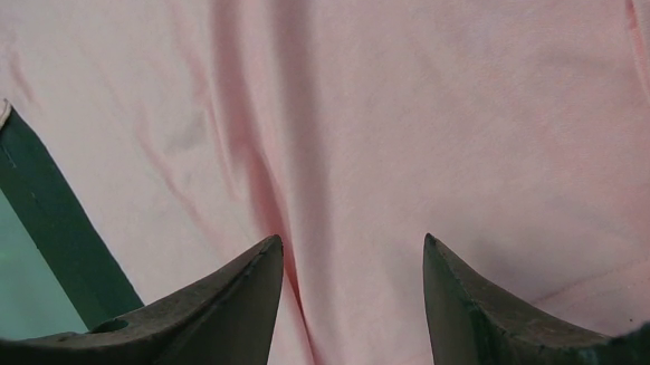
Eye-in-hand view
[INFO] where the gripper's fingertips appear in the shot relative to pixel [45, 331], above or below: above
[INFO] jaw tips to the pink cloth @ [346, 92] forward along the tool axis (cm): 7.6
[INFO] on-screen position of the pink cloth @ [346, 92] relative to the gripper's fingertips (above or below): above
